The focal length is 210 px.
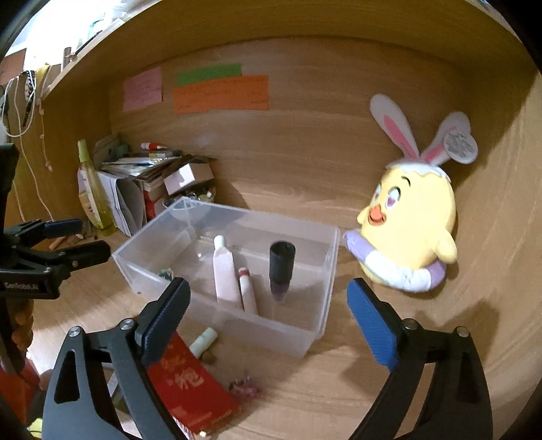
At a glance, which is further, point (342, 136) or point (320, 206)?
point (320, 206)

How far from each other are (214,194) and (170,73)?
0.285m

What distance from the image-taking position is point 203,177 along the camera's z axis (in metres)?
0.378

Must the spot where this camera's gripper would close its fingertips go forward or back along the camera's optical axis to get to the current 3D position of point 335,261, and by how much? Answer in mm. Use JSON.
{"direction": "forward", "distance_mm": 91}

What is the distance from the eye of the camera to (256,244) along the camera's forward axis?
1.089ft

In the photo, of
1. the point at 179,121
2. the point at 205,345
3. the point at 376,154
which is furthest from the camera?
the point at 179,121

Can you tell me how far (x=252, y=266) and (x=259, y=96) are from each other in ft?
0.925

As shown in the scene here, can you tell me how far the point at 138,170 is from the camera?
30.9 cm

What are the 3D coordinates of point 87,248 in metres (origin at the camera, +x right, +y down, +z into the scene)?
(-0.140, 0.019, 0.118)

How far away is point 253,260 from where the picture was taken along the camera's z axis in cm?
32.6

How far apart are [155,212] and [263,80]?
320 mm

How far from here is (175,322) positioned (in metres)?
0.085

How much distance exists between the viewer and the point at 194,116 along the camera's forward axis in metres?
0.360

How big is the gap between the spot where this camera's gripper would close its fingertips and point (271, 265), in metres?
0.085

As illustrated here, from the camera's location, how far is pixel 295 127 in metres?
0.323

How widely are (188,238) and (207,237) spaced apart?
1.37 inches

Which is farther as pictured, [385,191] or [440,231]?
[385,191]

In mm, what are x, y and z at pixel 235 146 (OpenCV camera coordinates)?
(-61, -148, 373)

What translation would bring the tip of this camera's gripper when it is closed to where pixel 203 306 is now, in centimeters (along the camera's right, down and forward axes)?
(-6.3, 4.2, 5.5)

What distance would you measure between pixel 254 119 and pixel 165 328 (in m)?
0.347

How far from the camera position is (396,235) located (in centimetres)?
21.1

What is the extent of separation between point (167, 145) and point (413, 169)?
18.42 inches

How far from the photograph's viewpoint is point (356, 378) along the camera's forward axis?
6.52 inches

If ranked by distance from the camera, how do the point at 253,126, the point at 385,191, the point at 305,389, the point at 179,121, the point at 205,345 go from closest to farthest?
the point at 305,389 < the point at 205,345 < the point at 385,191 < the point at 253,126 < the point at 179,121

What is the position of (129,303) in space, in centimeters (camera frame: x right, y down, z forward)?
(-20.2, 11.5, 24.1)

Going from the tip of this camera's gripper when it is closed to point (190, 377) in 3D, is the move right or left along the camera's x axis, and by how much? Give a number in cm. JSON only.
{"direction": "left", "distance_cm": 6.3}
